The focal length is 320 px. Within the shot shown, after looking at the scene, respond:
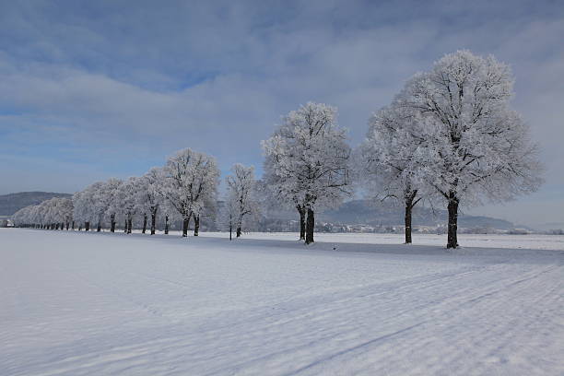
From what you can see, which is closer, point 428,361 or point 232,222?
point 428,361

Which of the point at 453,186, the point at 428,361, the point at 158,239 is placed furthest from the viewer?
the point at 158,239

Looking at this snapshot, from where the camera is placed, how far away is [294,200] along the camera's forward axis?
1243 inches

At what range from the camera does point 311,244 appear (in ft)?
106

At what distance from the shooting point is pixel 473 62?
81.7ft

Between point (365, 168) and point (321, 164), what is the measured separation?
16.6 ft

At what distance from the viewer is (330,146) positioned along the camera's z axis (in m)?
32.2

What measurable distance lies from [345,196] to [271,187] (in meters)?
7.47

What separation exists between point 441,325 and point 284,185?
80.7ft

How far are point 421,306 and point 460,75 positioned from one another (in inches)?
905

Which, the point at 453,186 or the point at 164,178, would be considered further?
the point at 164,178

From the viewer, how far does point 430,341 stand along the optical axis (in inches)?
213

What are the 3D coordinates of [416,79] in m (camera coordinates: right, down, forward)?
(11.44, -9.24, 27.52)

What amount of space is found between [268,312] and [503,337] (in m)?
4.60

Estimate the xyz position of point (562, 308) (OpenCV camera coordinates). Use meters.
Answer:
(6.56, 2.81, 7.54)

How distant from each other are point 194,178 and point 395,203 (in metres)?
33.3

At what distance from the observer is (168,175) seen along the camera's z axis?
5253 centimetres

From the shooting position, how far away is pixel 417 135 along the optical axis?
2517 cm

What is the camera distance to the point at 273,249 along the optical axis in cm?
3058

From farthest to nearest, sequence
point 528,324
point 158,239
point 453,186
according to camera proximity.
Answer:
point 158,239 > point 453,186 > point 528,324

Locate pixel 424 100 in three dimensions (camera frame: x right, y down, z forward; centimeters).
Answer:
(1110, -679, 2514)

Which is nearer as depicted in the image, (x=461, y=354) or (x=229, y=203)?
(x=461, y=354)

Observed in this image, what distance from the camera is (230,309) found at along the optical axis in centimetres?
800
